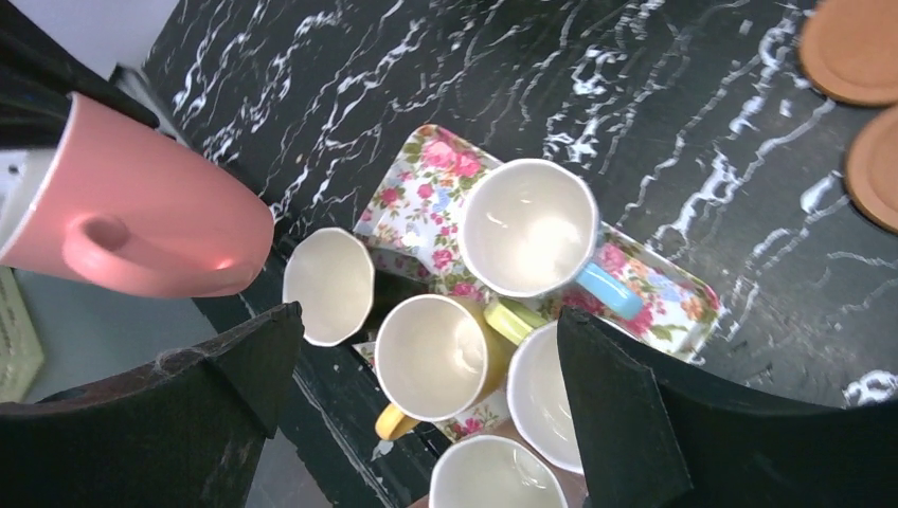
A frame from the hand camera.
- How far are the tips of the gripper jaws from the dark brown round wooden coaster located at x=849, y=34? Reply in plain English.
- Around 13.9 in to the dark brown round wooden coaster located at x=849, y=34.
